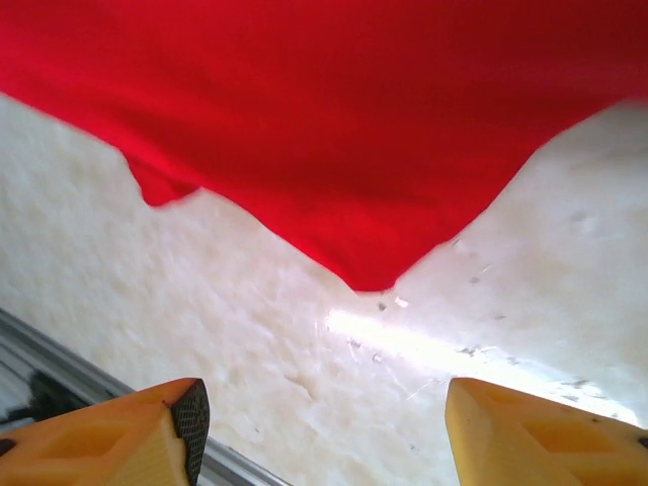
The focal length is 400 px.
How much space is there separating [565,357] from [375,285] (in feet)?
0.311

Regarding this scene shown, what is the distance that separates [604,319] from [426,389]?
0.092 meters

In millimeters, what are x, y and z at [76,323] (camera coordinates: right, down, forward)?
(-254, 78, 404)

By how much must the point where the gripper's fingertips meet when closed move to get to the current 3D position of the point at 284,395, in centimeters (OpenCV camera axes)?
(-2.8, 6.5, 17.6)

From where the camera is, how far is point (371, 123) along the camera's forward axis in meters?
0.198

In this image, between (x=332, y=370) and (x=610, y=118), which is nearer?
(x=610, y=118)

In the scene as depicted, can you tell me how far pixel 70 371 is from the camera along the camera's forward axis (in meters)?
0.428

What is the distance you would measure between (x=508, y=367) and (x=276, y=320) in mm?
140

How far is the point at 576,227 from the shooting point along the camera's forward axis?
0.165 metres

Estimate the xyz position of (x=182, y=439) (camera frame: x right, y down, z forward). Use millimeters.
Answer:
(-29, 40, 81)

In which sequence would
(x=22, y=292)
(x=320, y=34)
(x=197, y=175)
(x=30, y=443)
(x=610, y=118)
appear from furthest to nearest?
(x=22, y=292)
(x=197, y=175)
(x=320, y=34)
(x=610, y=118)
(x=30, y=443)

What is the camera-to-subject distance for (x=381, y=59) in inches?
7.41

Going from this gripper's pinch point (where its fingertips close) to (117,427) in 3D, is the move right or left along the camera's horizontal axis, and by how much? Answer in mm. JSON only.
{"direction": "left", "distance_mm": 38}

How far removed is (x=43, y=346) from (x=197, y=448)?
0.473 m

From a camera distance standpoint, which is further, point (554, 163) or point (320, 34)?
point (320, 34)

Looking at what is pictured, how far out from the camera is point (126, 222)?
0.330m

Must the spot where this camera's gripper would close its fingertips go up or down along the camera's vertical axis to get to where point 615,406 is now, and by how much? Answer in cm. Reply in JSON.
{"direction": "down", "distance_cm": 3.3}

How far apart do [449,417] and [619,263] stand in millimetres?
118

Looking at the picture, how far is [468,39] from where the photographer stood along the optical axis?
0.168 m

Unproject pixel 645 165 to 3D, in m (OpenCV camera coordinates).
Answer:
(0.122, -0.031, 0.150)

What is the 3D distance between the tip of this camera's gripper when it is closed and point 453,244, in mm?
123

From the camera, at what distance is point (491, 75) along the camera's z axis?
0.166 metres

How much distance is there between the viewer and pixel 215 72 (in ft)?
0.760

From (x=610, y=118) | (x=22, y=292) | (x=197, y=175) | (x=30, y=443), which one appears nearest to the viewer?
(x=30, y=443)

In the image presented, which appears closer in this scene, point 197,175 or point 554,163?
point 554,163

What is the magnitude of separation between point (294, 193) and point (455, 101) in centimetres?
9.7

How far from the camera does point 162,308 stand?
323mm
